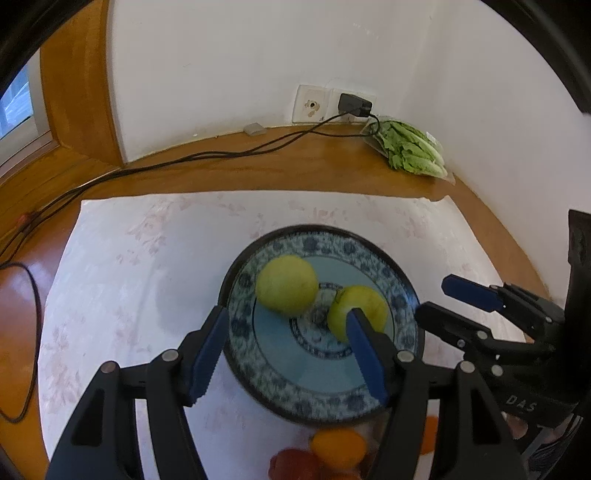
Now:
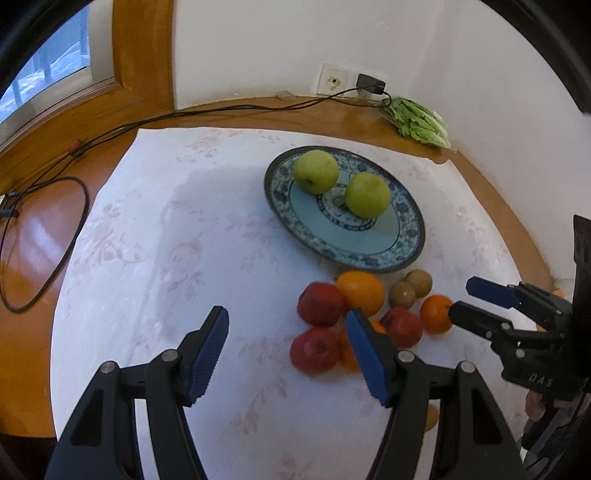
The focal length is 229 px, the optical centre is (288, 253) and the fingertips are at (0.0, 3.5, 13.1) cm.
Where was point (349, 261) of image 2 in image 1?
[329, 410]
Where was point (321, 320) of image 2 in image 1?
out of view
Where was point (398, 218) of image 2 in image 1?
[393, 320]
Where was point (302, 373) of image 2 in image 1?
out of view
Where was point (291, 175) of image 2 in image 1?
[254, 289]
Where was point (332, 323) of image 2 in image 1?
out of view
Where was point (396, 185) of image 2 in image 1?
[392, 270]
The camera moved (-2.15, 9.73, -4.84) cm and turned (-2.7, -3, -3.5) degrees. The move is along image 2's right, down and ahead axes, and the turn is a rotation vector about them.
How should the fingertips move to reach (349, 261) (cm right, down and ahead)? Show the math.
Match in image 1: (329, 410)
Lens distortion: too large to triangulate
Depth ≈ 17.8 cm
Right of the camera ≈ 4.9 cm
Down from the camera ≈ 0.6 cm
Offset = (right, down, depth) - fingertips = (4.9, 0.6, 17.8) - (0.0, 3.5, 13.1) = (4.9, -2.9, 4.7) cm
Is that point where the fingertips would close? no
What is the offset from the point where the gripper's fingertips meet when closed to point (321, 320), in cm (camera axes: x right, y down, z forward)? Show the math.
Match in image 1: out of view, so can't triangulate
Depth ≈ 13.9 cm
Right of the camera ≈ 2.1 cm
Down from the camera ≈ 4.2 cm
Offset = (right, down, depth) - fingertips = (2.1, 4.2, 13.9) - (0.0, 3.5, 13.1) = (2.1, 0.7, 0.8) cm
Is that point where the fingertips would close? maybe
